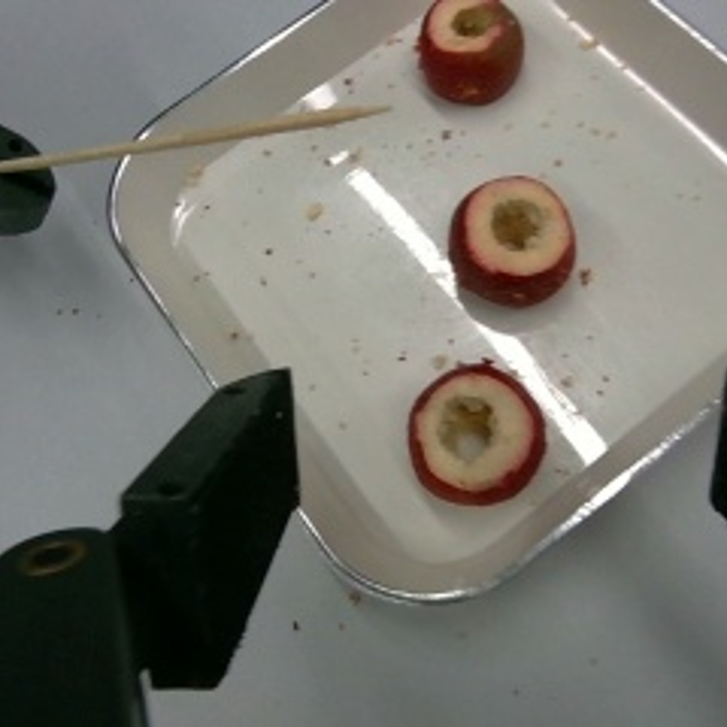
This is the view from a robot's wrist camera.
In this image, the depth of the cored red fruit seen at (477, 431) is roughly fourteen centimetres.
From the image, the width of the cored red fruit seen at (477, 431) is estimated at three centimetres.
